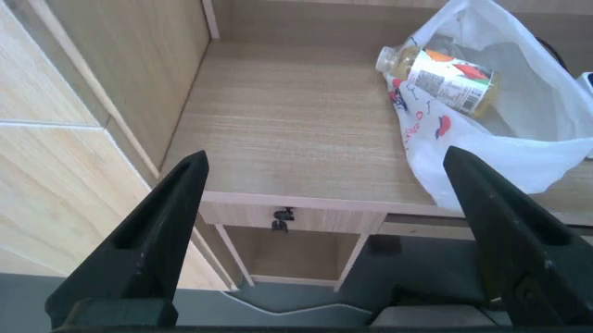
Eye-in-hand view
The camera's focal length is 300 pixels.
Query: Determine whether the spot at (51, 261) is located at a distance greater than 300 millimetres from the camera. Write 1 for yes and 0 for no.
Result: 1
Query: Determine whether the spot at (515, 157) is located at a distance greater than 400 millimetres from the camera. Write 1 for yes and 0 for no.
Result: 0
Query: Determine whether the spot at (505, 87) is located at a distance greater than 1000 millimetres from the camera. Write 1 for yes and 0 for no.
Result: 0
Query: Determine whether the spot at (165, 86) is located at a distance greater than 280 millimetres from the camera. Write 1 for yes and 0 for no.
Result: 1
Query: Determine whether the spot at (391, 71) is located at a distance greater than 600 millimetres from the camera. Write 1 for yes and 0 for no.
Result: 0
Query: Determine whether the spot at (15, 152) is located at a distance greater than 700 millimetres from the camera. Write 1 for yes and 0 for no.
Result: 0
